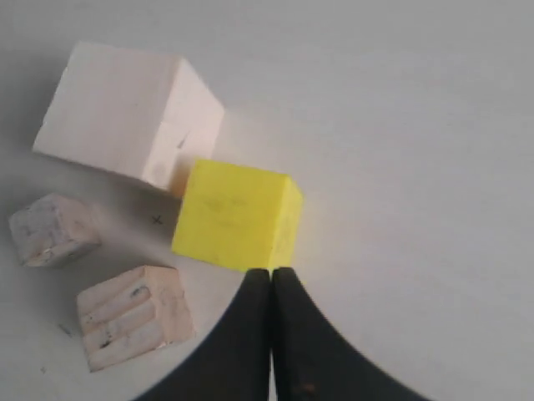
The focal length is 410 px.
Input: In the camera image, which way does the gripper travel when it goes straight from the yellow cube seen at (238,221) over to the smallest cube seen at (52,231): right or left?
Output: left
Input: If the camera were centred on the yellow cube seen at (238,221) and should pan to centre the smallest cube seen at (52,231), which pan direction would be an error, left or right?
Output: right
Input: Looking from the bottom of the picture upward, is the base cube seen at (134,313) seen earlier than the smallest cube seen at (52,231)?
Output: yes
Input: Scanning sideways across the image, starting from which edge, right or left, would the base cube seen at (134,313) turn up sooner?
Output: left
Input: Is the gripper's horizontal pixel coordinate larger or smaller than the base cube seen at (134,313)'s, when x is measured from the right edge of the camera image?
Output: smaller
